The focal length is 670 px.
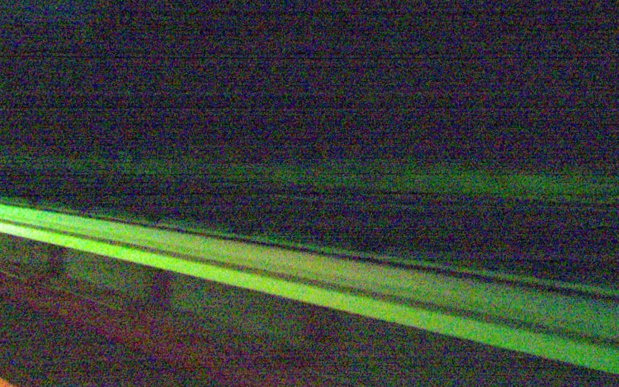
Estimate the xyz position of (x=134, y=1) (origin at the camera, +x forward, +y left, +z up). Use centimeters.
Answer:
(5694, 1469, 1574)

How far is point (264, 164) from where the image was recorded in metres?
39.2

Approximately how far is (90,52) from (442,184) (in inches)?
2113

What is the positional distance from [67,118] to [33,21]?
60.5 feet

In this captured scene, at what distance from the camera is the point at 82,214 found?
1504 centimetres

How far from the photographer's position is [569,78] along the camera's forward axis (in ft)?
89.5

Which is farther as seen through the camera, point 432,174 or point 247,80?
point 247,80

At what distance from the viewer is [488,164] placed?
2898 cm

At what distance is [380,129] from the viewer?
111ft

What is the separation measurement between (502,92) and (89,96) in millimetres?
38288

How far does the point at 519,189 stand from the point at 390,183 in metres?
5.72

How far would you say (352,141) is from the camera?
118 ft

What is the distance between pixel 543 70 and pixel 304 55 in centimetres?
1515

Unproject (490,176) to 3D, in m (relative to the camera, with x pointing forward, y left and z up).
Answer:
(27.80, -7.56, 0.70)

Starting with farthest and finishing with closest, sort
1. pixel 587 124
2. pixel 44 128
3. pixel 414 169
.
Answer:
pixel 44 128 → pixel 414 169 → pixel 587 124

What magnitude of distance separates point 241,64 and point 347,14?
27.8ft

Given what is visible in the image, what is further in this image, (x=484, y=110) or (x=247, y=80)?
(x=247, y=80)

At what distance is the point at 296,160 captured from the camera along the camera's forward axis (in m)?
36.4

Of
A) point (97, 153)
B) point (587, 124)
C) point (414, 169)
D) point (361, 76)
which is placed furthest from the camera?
point (97, 153)

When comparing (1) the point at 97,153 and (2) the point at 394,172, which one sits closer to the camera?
(2) the point at 394,172

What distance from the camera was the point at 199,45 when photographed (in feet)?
171

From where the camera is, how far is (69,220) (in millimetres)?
13938

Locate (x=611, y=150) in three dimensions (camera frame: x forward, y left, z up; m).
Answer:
(25.81, -11.96, 1.62)
